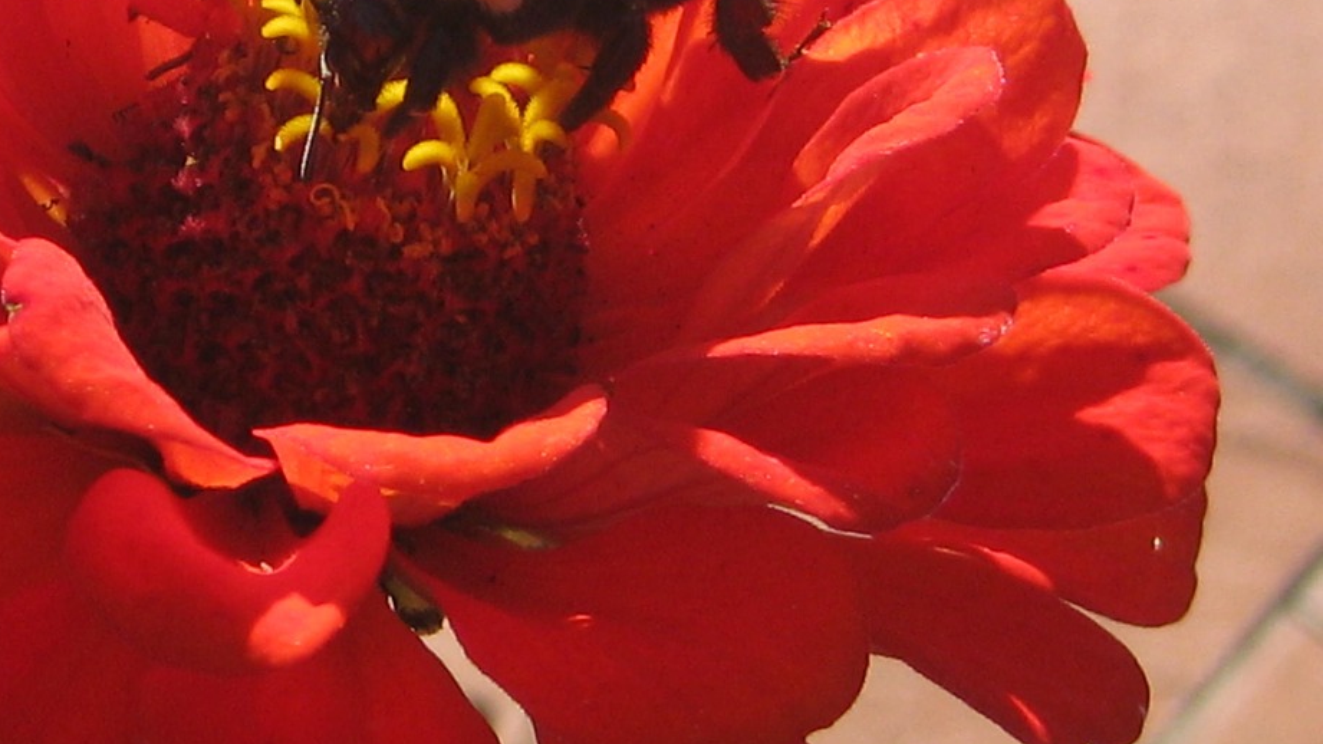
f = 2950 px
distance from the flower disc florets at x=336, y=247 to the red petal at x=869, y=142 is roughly 2.6 cm
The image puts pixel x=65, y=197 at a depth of 13.4 cm.
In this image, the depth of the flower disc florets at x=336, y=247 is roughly 12.9 cm.
